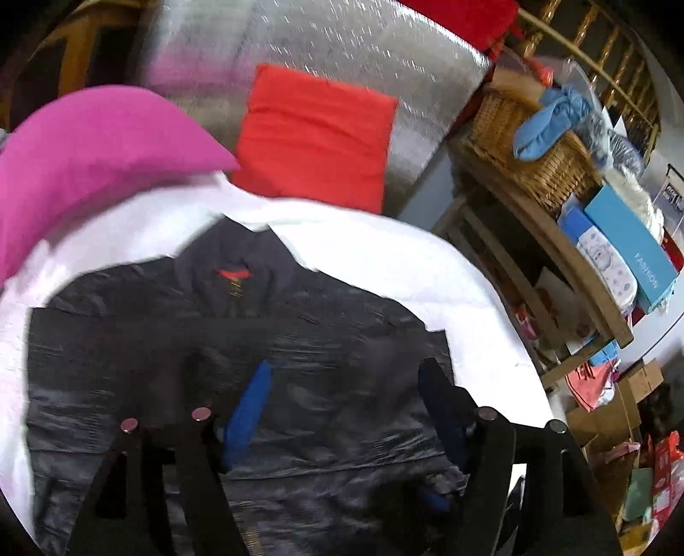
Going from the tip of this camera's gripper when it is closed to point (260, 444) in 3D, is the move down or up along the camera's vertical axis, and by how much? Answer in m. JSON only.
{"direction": "down", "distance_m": 0.089}

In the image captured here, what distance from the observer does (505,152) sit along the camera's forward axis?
1.562ft

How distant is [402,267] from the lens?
49.1 centimetres

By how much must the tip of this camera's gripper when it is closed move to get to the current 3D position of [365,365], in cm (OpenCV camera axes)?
(2.7, 4.7, 16.2)

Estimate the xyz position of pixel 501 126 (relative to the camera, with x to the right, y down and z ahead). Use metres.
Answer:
(0.397, -0.417, 0.465)

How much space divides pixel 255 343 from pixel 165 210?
24.7 centimetres

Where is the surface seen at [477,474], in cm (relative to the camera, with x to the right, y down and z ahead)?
(3.5, 4.7, 5.0)

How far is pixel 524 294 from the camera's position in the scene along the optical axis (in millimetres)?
682

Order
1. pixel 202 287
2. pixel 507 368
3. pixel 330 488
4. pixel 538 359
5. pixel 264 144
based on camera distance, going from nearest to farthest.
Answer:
1. pixel 330 488
2. pixel 202 287
3. pixel 507 368
4. pixel 264 144
5. pixel 538 359

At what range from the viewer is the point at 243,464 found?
166mm

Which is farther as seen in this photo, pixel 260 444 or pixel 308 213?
pixel 308 213

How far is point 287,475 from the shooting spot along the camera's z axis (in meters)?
0.173

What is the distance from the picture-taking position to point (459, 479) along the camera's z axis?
0.215 metres

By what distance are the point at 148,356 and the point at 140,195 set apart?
0.813 ft

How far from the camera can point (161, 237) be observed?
1.003 feet

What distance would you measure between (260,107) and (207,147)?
32.3 centimetres

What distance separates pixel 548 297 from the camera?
2.160 feet

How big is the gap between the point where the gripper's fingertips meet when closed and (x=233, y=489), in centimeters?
14.4

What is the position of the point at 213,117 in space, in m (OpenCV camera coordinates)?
(-0.371, -0.508, 0.565)

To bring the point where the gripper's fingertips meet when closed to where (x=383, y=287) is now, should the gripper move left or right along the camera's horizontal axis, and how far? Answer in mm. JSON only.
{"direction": "right", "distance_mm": 69}

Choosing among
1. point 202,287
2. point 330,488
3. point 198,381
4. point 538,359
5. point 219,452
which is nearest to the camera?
point 219,452

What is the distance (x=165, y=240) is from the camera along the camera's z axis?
1.017 ft

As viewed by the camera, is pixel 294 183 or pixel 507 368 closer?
pixel 507 368

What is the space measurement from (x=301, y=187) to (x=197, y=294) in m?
0.379

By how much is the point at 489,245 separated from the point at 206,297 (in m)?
0.901

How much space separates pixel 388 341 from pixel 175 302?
0.250 metres

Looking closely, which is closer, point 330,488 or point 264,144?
point 330,488
